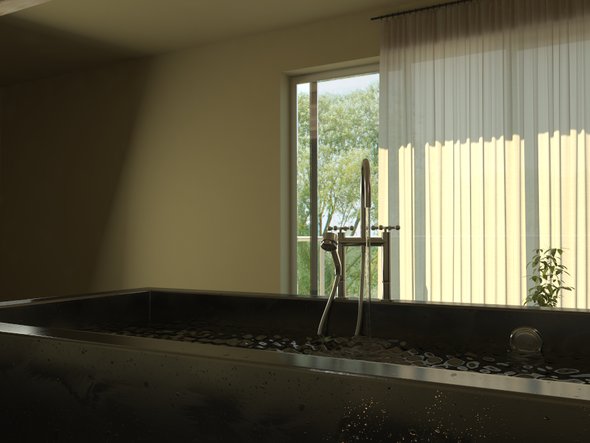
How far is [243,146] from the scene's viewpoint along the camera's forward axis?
189 inches

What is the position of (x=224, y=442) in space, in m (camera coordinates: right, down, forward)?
(-0.12, 0.37, 0.96)

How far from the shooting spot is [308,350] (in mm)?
1607

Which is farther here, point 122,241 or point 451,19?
point 122,241

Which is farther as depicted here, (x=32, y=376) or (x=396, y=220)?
(x=396, y=220)

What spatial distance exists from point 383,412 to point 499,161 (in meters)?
3.26

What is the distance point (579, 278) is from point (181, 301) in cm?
255

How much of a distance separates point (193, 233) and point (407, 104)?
215cm

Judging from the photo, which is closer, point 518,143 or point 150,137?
point 518,143

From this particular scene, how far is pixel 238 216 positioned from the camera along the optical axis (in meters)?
4.79

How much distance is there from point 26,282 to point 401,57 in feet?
14.7

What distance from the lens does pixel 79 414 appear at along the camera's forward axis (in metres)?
1.12

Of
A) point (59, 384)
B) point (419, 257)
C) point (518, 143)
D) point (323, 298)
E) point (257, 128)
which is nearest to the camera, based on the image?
point (59, 384)

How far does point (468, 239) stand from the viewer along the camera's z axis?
387 cm

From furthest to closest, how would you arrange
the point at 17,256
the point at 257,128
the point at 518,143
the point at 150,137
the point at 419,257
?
1. the point at 17,256
2. the point at 150,137
3. the point at 257,128
4. the point at 419,257
5. the point at 518,143

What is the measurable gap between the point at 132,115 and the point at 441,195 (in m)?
3.05

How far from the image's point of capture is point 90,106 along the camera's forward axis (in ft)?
18.6

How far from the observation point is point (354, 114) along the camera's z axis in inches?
177

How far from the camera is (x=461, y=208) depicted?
12.7 feet

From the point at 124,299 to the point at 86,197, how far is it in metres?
3.77

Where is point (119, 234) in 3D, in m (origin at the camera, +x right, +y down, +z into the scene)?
(-1.67, 0.12, 5.44)

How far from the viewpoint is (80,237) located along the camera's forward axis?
569 centimetres

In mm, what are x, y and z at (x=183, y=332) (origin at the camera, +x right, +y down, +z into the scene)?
(-380, 380, 1952)
